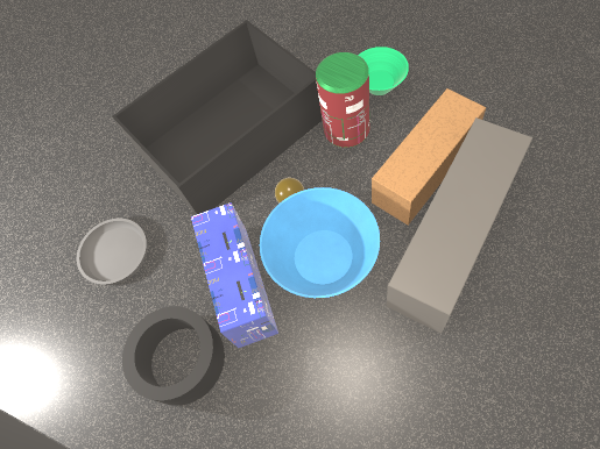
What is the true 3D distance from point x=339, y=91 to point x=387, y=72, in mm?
about 182mm
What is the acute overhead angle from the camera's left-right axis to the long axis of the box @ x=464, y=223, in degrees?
about 60 degrees
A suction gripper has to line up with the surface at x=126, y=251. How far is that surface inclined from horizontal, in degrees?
about 0 degrees
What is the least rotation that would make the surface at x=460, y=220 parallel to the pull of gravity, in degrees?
about 90 degrees
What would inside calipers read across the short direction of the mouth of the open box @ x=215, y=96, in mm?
about 150mm
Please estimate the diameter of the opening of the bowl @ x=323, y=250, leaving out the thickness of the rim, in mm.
about 138mm
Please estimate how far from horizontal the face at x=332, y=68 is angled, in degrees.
about 0 degrees
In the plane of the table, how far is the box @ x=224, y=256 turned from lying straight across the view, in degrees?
about 72 degrees
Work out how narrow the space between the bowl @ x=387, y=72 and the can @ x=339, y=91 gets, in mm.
about 20mm
